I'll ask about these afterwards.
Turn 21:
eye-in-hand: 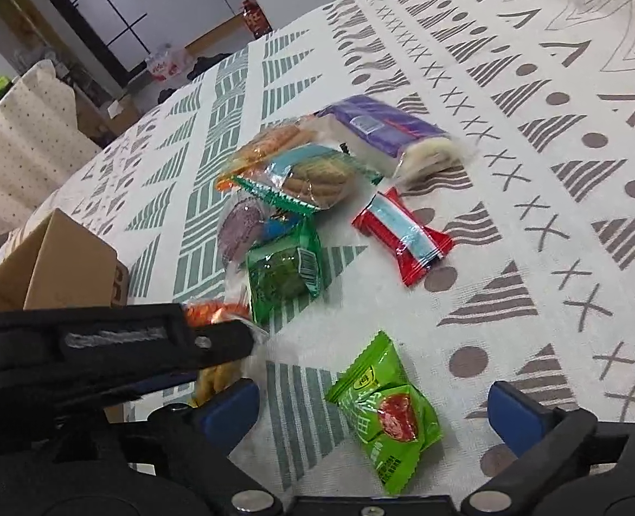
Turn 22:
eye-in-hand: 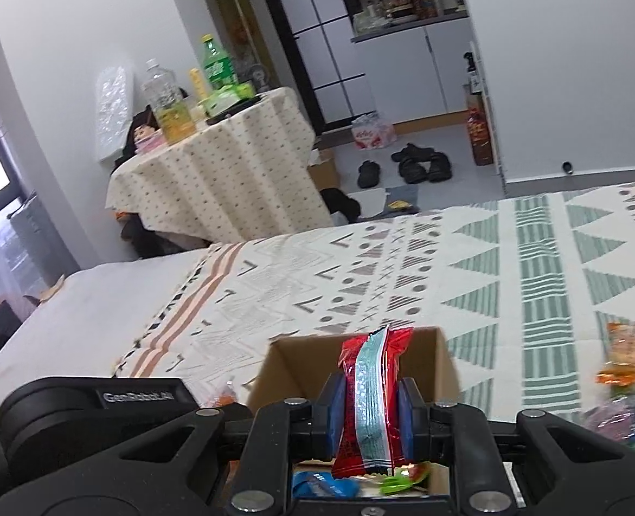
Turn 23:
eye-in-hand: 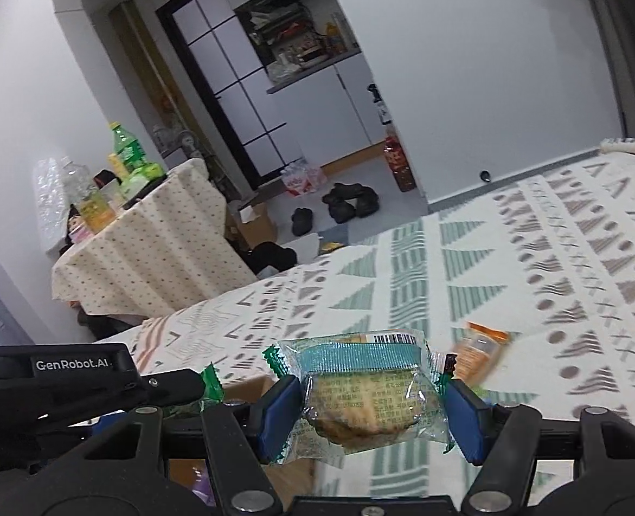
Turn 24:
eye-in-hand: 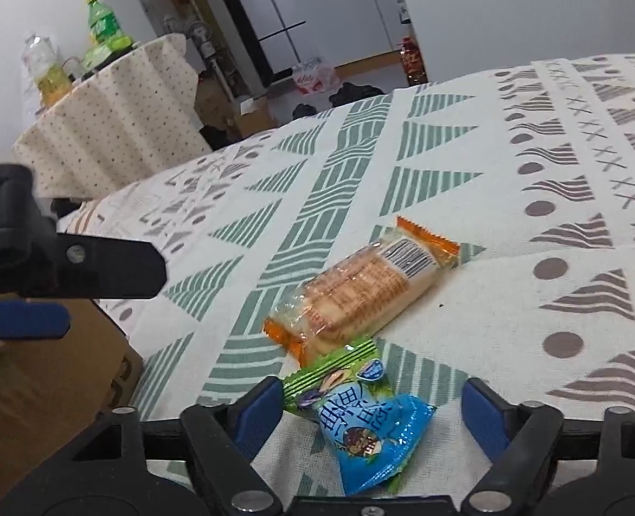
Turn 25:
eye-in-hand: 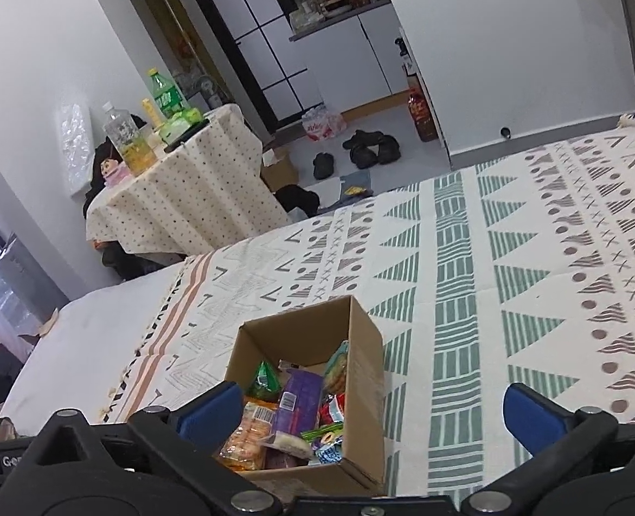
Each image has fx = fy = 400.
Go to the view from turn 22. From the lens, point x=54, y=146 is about 143.2 cm away.
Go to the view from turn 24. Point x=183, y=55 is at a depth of 96.4 cm.
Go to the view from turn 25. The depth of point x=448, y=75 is 145.1 cm.
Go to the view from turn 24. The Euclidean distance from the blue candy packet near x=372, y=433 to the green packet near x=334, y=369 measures 3.5 cm.
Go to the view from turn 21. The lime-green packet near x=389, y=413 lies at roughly 12.8 cm from the camera.
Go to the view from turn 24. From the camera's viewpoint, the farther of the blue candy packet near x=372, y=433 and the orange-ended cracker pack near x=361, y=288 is the orange-ended cracker pack.
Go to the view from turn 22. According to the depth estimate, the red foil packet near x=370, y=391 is 11.5 cm from the camera.
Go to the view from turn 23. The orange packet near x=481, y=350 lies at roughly 35.1 cm from the camera.
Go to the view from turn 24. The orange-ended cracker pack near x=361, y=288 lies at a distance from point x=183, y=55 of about 103.5 cm.
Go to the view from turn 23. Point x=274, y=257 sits 183.9 cm from the camera.
